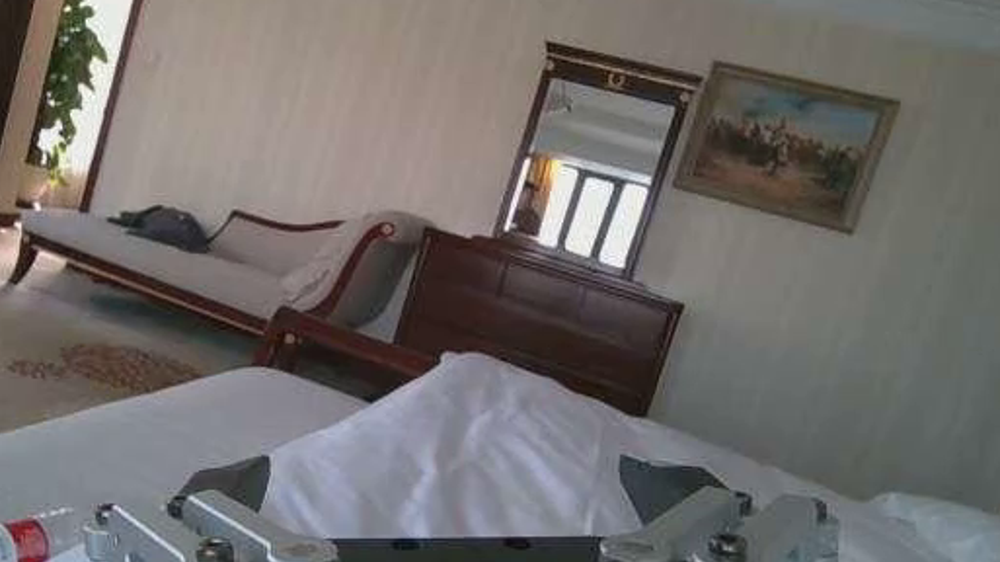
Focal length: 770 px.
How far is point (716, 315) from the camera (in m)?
3.503
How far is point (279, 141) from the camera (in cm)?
402.6
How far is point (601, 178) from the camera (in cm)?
359.3
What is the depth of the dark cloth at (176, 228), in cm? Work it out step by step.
True size ~ 47.6 cm
Edge pixels: (122, 212), (208, 238)
Apparent size = sqrt((208 - 122)**2 + (238 - 212)**2) = 90 px
Depth = focal length * true size / apparent size = 770 * 47.6 / 90 = 407.2 cm
